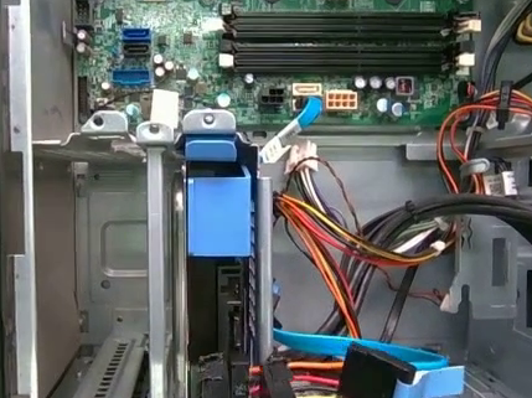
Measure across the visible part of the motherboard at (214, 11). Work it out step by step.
True span: about 24.1 cm
Opposite edges: (75, 11), (470, 11)
Span in pixels = 470 - 75 = 395 px
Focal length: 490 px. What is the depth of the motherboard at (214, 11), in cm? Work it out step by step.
Depth = focal length * true span / span in pixels = 490 * 24.1 / 395 = 29.9 cm
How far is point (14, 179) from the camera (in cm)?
15.2
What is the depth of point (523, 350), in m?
0.26
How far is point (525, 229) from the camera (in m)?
0.23
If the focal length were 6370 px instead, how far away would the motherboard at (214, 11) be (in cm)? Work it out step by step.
Depth = focal length * true span / span in pixels = 6370 * 24.1 / 395 = 388.7 cm
